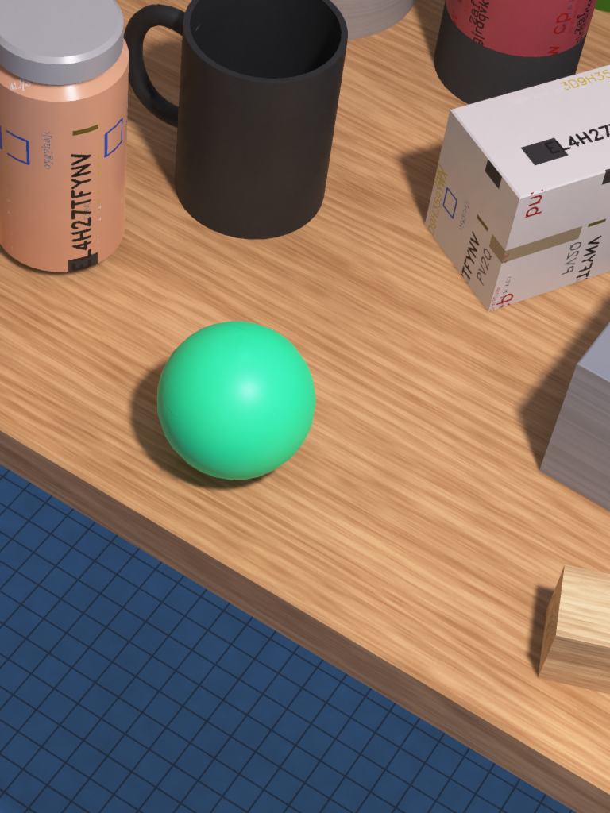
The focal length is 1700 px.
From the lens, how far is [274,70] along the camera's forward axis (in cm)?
82.8

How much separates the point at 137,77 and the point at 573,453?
0.281m

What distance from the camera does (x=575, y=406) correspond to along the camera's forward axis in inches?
27.90

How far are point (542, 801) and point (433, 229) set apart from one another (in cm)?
79.4

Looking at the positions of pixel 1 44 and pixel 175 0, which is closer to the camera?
pixel 1 44

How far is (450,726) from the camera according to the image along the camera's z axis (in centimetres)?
69.1

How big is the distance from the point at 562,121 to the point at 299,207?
0.131 meters

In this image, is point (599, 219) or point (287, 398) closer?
point (287, 398)

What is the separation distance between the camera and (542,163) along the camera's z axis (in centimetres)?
76.0

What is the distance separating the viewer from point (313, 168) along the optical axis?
800mm

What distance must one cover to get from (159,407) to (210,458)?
3.2 cm

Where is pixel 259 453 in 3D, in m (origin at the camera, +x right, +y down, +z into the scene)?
(-0.019, 0.019, 0.692)

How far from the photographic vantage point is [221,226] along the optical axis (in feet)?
2.677

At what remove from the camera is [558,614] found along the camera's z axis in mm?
665

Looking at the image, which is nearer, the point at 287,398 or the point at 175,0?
the point at 287,398

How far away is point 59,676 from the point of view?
59.41 inches

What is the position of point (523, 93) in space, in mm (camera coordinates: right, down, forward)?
(101, -145, 789)
